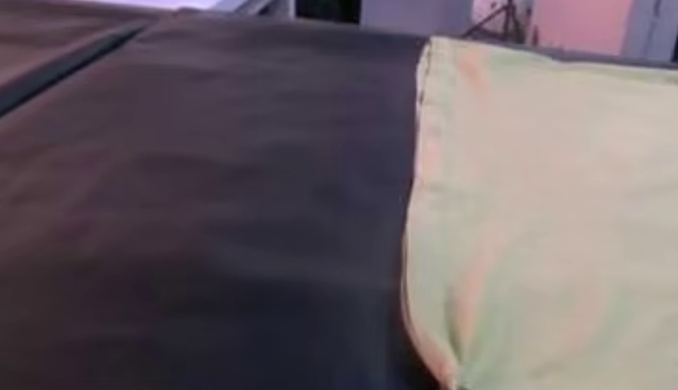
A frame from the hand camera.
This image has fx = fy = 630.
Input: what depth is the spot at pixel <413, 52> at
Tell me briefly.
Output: 60.1 cm, roughly.
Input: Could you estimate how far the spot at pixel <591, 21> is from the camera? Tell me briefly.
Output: The spot at pixel <591, 21> sits about 140.8 cm away.
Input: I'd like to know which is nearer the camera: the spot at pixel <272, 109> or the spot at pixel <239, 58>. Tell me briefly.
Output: The spot at pixel <272, 109> is closer to the camera.
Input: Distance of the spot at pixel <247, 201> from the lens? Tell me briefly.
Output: It's about 35.3 cm away.
